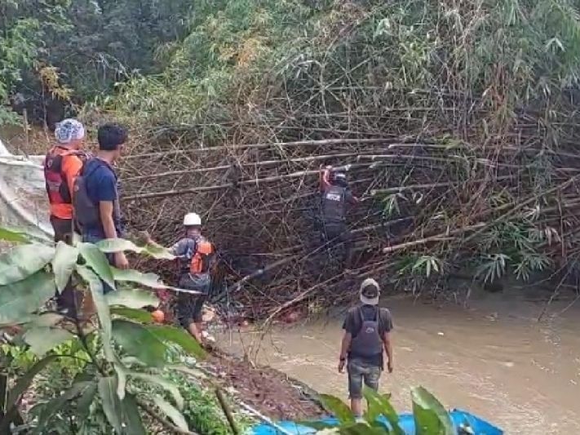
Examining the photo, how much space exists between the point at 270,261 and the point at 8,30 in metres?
6.63

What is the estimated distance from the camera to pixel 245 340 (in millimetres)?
7197

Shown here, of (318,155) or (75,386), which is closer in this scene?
(75,386)

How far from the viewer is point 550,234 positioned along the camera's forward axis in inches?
306

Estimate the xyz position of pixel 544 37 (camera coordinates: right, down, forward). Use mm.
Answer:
(2366, -1668, 7635)

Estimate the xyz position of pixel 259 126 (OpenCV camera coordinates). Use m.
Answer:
(-0.31, -0.92, 8.34)

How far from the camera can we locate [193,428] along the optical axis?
3.53 m

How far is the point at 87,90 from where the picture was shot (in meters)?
15.0

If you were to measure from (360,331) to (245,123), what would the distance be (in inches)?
151

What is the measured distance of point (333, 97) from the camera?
849 cm

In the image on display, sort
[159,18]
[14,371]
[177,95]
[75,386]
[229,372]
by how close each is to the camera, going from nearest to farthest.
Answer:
[75,386]
[14,371]
[229,372]
[177,95]
[159,18]

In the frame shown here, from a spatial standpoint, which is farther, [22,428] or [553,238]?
[553,238]

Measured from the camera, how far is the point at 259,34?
9.71 metres

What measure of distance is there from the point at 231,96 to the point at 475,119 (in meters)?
2.62

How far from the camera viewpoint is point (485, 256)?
7.88 metres

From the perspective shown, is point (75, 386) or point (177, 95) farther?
point (177, 95)

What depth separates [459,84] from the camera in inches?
313

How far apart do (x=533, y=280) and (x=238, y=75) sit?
12.6 feet

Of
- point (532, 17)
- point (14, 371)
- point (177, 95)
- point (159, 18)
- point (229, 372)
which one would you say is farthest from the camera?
point (159, 18)

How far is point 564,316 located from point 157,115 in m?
4.74

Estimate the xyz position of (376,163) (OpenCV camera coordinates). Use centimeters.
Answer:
(85, -53, 814)

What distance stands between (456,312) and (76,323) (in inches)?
266

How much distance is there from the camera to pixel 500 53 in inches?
301
